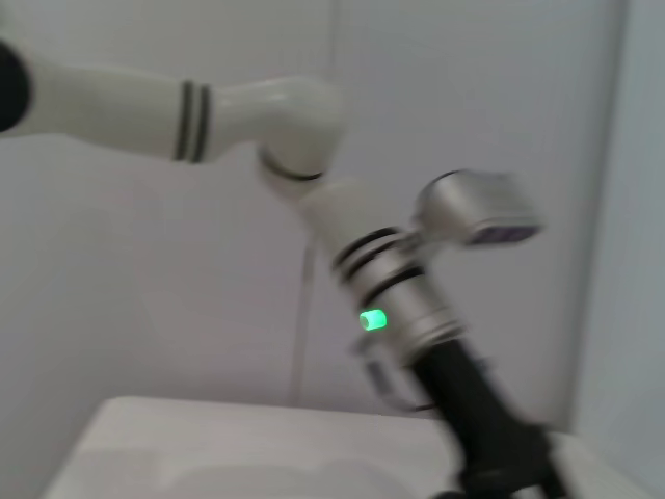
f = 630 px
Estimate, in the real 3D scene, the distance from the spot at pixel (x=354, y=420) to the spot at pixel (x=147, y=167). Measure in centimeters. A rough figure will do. 36 cm
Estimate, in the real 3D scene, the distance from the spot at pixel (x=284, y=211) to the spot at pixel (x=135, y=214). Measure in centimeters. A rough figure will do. 16 cm
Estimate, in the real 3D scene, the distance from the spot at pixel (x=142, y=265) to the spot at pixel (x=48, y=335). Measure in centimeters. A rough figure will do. 13 cm
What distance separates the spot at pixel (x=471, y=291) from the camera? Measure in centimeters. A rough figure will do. 77 cm
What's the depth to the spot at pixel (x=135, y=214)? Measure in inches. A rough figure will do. 28 in
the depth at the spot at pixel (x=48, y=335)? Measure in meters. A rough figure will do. 0.70 m
